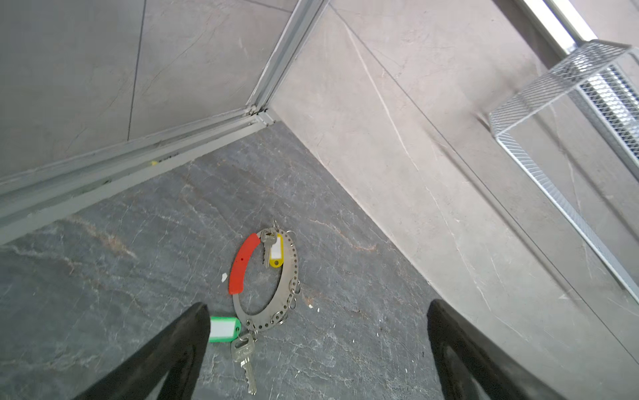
the spot at 530,338 observed depth: 0.54m.
depth offset the spot at 519,332 relative to the spot at 231,244: 0.24m.
the spot at 319,378 camera depth: 0.28m.
estimated depth of the spot at 276,205: 0.39m.
the spot at 293,243 distance from viewpoint: 0.36m.
sensor-to-spot at 421,384 distance: 0.38m.
